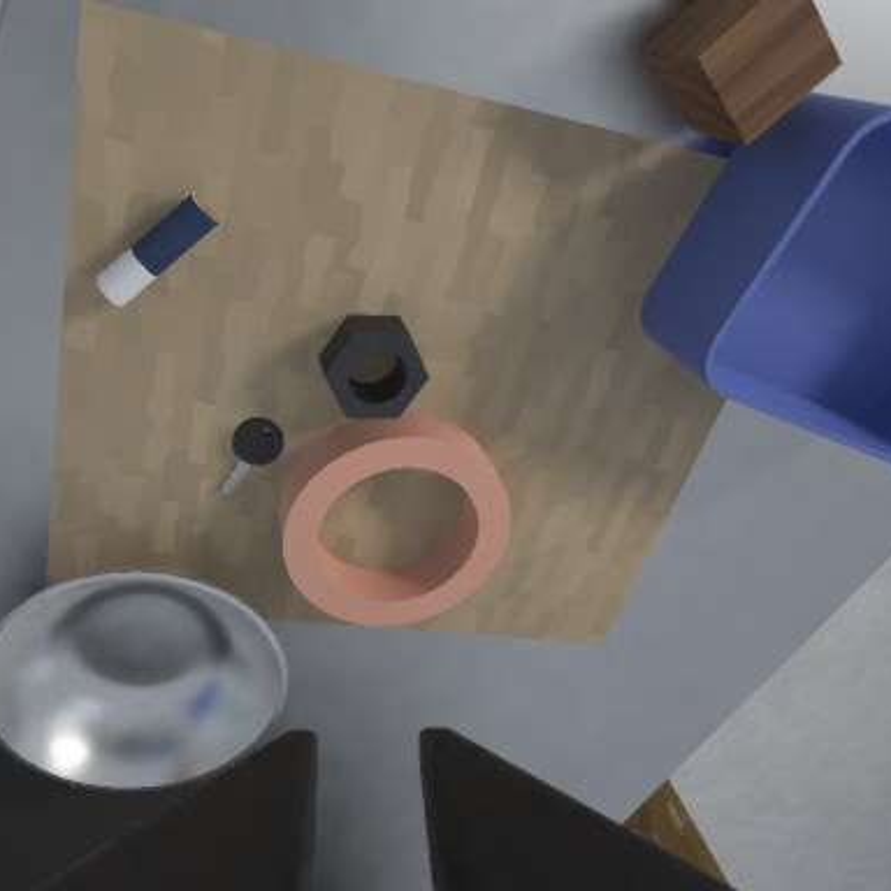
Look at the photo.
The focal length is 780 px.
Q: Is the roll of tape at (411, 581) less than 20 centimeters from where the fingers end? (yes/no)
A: No.
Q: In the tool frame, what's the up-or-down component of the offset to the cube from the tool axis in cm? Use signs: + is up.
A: 11.7
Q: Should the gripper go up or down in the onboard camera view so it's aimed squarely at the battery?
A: up
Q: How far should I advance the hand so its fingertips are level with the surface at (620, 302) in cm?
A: 27.1
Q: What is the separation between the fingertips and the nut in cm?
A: 25.4
